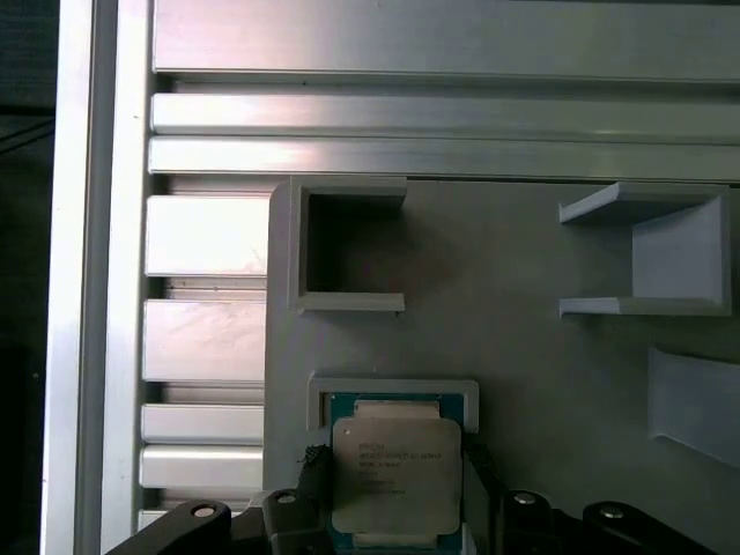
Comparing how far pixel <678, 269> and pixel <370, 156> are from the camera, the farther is pixel <370, 156>.
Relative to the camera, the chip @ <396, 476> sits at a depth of 5.9 in.
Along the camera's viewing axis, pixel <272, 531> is 3.7 in out.
